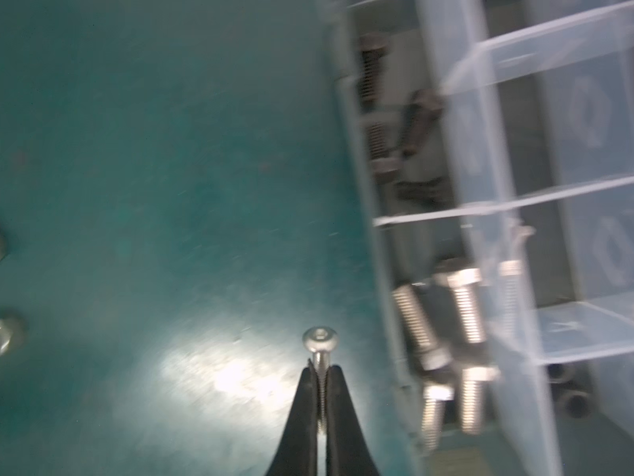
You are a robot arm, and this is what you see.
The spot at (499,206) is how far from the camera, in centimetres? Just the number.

13.1

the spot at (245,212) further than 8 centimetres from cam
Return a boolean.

True

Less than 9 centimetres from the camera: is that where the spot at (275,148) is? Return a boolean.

False

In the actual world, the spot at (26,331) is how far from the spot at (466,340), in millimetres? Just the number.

348

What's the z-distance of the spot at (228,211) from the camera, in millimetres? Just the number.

202

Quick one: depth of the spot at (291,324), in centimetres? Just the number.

20.2

